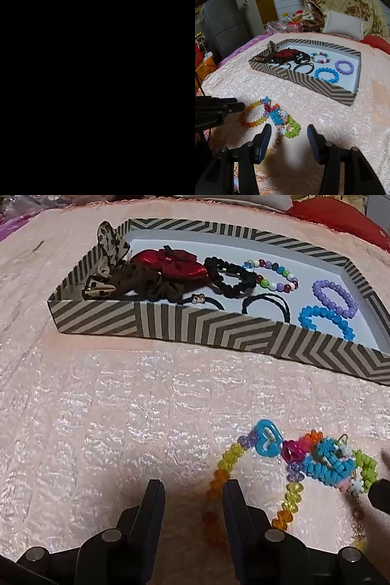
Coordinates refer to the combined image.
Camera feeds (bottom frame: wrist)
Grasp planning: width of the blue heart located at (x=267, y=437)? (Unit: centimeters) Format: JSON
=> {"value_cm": 1.7}
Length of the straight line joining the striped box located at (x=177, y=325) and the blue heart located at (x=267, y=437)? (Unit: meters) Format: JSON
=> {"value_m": 0.102}
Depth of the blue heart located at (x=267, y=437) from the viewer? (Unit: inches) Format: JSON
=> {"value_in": 6.2}
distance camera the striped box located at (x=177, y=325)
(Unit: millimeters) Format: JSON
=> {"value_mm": 179}
